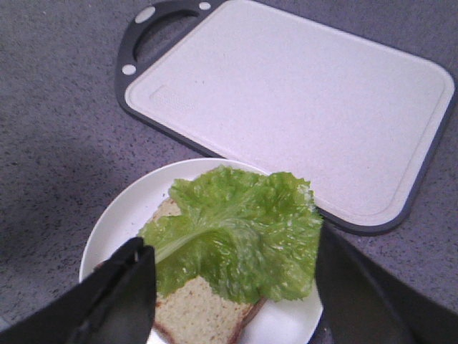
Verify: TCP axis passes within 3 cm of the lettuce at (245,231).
no
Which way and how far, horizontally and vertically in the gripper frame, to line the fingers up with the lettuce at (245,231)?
right by 1.0 cm, down by 6.2 cm
